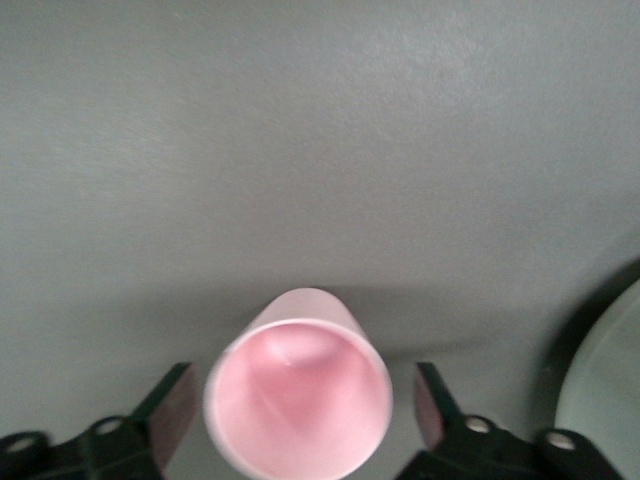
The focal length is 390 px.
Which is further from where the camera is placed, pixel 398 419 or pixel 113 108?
pixel 398 419

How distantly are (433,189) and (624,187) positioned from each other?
0.112 m

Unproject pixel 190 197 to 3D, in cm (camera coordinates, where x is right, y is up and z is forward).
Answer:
(-7.8, 2.6, 22.9)

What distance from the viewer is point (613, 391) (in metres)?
0.192

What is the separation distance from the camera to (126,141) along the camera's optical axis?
0.738 ft

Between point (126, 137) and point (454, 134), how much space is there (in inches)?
7.51

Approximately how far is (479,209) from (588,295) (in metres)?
0.087

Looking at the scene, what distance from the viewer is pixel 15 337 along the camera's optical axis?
0.242m

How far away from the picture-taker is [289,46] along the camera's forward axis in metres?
0.217

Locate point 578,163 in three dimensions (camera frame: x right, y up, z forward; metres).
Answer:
(0.149, 0.045, 0.224)

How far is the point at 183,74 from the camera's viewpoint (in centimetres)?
21.9

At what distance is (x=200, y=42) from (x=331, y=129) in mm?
88

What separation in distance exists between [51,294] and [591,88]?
1.128 ft

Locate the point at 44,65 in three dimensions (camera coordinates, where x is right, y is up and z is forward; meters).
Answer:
(-0.159, 0.101, 0.220)

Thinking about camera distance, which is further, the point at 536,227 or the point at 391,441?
the point at 391,441

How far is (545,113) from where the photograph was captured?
22.0cm

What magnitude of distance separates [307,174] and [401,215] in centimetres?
6.0

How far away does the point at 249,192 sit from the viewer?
0.749 feet

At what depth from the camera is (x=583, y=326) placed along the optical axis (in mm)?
238

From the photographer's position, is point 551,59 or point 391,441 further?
point 391,441

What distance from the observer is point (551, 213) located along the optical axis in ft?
0.747
